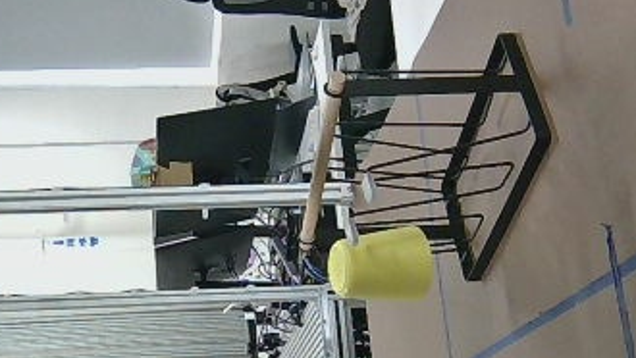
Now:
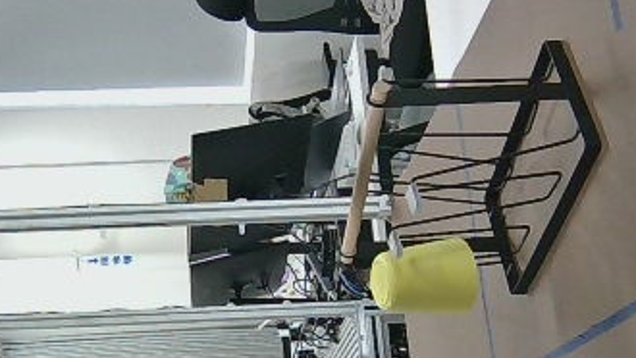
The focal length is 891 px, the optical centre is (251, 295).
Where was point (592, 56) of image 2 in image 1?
[544, 50]
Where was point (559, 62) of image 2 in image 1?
[513, 55]
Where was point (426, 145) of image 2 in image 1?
[385, 134]
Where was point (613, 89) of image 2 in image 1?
[563, 83]
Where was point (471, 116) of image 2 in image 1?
[429, 106]
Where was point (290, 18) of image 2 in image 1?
[257, 1]
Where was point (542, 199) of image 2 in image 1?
[495, 189]
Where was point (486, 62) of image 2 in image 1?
[444, 53]
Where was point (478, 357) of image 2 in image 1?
[435, 342]
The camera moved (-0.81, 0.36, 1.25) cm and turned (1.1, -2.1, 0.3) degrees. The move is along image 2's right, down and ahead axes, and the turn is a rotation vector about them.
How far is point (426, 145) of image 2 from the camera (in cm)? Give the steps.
Same point in image 1: (385, 134)
Lens distortion: small
Corrected for the turn = (385, 134) rotated by (-1.1, 2.1, -0.3) degrees = (417, 150)
Shift in x = 417 − 426 = -9 px, too small to triangulate
Depth by eye ≈ 126.9 cm
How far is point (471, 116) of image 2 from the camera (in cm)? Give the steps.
Same point in image 1: (429, 106)
Lens distortion: small
Corrected for the turn = (429, 106) rotated by (-1.1, 2.1, -0.3) degrees = (462, 121)
Shift in x = 462 − 471 = -9 px, too small to triangulate
Depth by eye ≈ 105.9 cm
